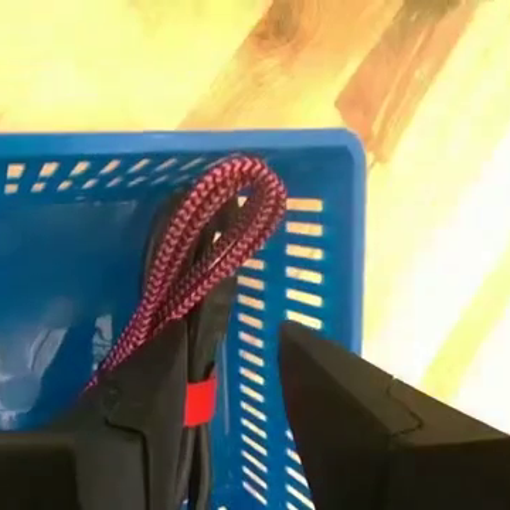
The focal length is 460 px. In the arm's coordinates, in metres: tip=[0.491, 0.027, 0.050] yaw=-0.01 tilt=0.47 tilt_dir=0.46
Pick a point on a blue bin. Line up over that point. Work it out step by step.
Blue bin: at (0, 218)
Where the gripper would land: (203, 317)
Gap right in the image ≈ -0.048 m
Gap up in the image ≈ 0.026 m
Image right, in the arm's axes = (cos(yaw), sin(yaw)) = (cos(-0.01), sin(-0.01)) = (1.000, -0.010)
Image up, in the arm's axes = (-sin(yaw), cos(yaw)) = (0.010, 1.000)
Move = gap right · image right + gap up · image up = -0.048 · (1.000, -0.010) + 0.026 · (0.010, 1.000) = (-0.048, 0.026) m
New position = tip + move = (0.491, 0.027) + (-0.048, 0.026) = (0.443, 0.053) m
Length of the move = √((-0.048)² + 0.026²) = 0.055 m
Lined up before the move (within 0.02 m)? 0.055 ≥ 0.02, so no
